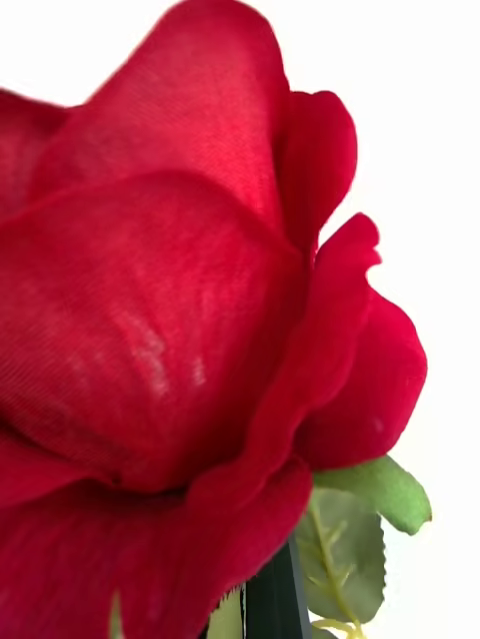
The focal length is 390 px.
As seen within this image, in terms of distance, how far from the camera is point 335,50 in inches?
4.43

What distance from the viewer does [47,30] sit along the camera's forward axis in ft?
0.313

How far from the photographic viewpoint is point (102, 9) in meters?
0.099

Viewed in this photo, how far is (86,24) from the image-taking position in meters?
0.098

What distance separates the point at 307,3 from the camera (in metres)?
0.109

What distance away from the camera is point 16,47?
0.092 m

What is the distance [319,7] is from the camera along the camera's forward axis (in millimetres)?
110

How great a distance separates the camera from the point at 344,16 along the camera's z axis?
0.366ft

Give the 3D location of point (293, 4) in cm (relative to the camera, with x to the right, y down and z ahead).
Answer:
(1.6, -8.8, 10.8)

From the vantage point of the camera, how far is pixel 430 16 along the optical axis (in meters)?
0.117
